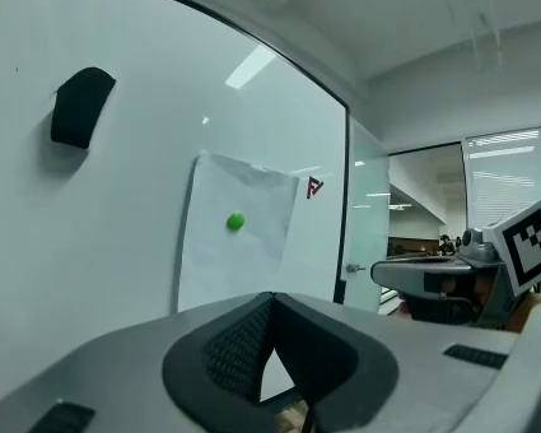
Note to self: check how much farther the point at <362, 265> is from the camera than the point at <138, 303>. -> 162.2 cm.
The point at <407, 266> is it farther from camera than the point at <404, 84>? (yes/no) -> No.
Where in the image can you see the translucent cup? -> Not in this picture.
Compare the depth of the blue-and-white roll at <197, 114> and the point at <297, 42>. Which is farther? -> Not in frame.
The paper at <237, 250> — depth? -> 34.8 cm.
